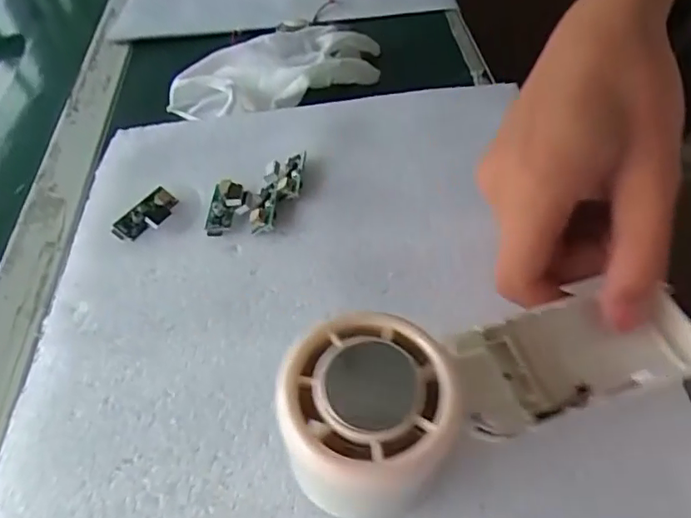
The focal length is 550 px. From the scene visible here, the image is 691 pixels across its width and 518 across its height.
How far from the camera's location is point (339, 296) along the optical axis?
10.16 inches

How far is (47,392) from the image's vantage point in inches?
9.47

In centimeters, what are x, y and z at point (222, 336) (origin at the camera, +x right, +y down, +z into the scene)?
(-5.5, 3.5, 25.0)

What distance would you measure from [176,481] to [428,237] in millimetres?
161

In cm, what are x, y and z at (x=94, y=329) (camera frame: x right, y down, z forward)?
(-11.8, 3.3, 26.2)

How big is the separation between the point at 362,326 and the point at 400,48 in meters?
0.427

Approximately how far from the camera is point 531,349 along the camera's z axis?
21.2 cm

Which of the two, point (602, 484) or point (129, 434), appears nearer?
point (602, 484)

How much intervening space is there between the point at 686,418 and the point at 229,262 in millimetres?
211

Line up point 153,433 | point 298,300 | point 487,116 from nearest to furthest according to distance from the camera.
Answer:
1. point 153,433
2. point 298,300
3. point 487,116

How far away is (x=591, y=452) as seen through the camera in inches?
8.11

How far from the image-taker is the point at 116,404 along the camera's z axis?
0.766 ft

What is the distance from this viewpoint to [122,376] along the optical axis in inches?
9.55

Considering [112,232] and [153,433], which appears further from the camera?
[112,232]

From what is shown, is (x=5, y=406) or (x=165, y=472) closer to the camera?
(x=165, y=472)

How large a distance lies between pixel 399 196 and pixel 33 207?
24.9 cm

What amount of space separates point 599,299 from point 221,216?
191 millimetres

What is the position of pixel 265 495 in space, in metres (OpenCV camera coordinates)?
(-0.030, 0.087, 0.204)

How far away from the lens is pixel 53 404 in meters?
0.236

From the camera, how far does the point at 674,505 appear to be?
0.194 metres

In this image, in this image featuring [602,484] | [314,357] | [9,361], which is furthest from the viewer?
[9,361]

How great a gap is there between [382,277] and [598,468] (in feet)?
0.390

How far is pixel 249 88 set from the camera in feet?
1.354
